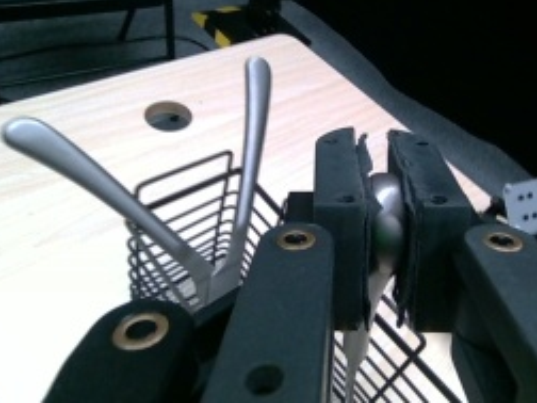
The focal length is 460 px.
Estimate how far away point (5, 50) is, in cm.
140.8
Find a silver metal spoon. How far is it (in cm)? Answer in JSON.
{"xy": [30, 137], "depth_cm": 21.6}
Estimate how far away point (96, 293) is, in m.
0.348
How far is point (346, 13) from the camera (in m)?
1.624
